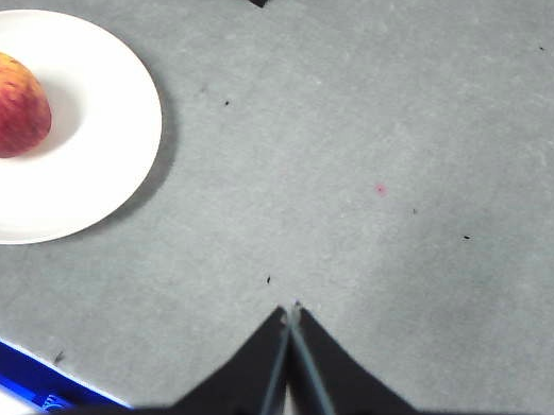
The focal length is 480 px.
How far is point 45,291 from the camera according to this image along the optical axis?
36.3 centimetres

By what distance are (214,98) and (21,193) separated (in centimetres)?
17.6

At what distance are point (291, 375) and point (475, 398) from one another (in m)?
0.337

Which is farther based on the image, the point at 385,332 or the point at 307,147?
the point at 307,147

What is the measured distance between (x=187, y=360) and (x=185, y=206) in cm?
12.3

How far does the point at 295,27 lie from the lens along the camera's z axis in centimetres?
47.6

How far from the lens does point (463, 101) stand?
0.478 m

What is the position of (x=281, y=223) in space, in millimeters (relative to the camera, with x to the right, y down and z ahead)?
(4, 14, 408)

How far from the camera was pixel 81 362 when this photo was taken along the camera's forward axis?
13.82 inches

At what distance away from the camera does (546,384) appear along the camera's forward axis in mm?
397

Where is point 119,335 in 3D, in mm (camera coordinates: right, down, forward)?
(-117, 96, 361)

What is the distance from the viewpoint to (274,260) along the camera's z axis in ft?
1.303

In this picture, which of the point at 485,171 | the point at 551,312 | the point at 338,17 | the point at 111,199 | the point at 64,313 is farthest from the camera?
the point at 338,17

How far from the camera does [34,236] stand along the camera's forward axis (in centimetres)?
36.0

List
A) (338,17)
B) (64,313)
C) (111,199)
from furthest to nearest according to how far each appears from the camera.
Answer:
(338,17) > (111,199) > (64,313)

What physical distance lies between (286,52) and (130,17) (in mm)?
146

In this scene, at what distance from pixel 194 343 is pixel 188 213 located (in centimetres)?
10.5

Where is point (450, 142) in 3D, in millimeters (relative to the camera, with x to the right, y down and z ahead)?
(167, -63, 460)

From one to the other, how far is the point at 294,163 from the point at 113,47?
186 millimetres

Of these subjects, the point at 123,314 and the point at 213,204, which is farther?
the point at 213,204

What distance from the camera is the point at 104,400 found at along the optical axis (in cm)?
35.5

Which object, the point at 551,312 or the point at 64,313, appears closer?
the point at 64,313

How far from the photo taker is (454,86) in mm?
482
